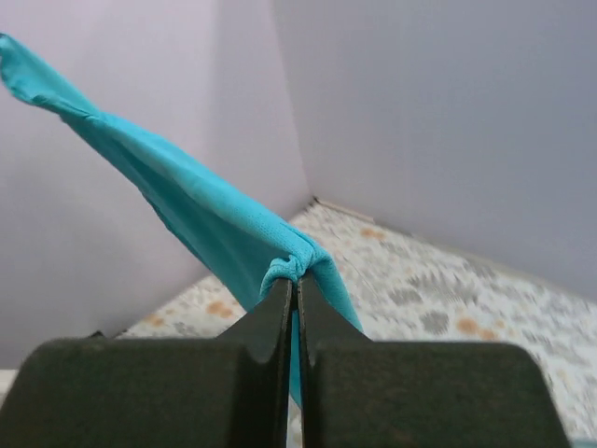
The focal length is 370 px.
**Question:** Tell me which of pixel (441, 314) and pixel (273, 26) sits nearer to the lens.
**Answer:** pixel (441, 314)

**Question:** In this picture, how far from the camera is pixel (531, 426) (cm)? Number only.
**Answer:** 2.8

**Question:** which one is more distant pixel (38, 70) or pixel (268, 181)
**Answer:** pixel (268, 181)

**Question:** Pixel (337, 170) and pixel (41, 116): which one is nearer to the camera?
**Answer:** pixel (41, 116)

